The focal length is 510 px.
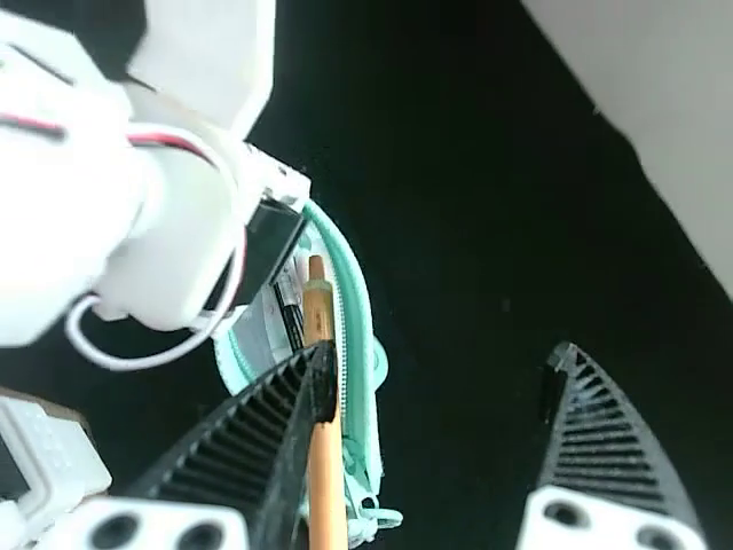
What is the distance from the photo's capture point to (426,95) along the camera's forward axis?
48.7 centimetres

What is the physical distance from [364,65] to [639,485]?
1.511ft

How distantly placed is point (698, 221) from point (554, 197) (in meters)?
0.149

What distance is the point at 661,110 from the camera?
1.635 ft

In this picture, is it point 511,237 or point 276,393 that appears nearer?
point 276,393

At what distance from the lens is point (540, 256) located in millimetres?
462

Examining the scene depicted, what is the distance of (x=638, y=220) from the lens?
494 millimetres

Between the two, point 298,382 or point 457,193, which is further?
point 457,193

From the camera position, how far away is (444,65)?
0.508 metres

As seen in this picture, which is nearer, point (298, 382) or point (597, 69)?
point (298, 382)

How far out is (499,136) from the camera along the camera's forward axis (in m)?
0.494

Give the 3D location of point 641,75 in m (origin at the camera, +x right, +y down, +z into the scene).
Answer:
(0.253, -0.195, 0.503)

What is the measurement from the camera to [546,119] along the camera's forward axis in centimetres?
51.6

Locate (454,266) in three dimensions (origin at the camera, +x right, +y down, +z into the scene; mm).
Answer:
(63, -8, 447)

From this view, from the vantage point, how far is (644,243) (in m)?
0.485

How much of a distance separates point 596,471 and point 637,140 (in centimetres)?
53.2

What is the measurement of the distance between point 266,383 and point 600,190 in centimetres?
46.4
